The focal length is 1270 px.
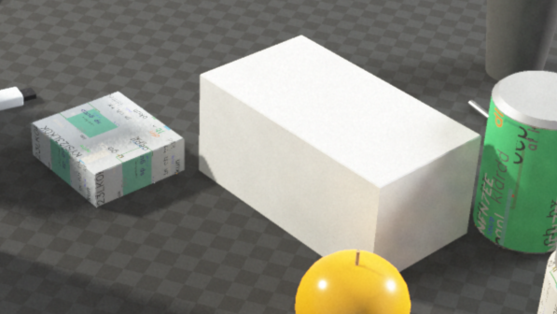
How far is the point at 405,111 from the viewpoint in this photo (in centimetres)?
87.8

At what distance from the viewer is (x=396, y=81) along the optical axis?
1.08m

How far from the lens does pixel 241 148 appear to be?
90.2 cm

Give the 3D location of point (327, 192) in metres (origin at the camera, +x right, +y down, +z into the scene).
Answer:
(0.033, 0.024, 0.843)

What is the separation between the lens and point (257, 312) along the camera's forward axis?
0.82 metres

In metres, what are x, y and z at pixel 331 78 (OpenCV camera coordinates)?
(0.038, -0.056, 0.911)

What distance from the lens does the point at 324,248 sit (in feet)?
2.85

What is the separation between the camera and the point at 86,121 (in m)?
0.95

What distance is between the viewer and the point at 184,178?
945 millimetres

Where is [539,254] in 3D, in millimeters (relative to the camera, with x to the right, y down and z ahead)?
(183, 68, 886)

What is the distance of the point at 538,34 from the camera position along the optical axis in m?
1.05

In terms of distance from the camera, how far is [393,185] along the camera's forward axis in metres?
0.81
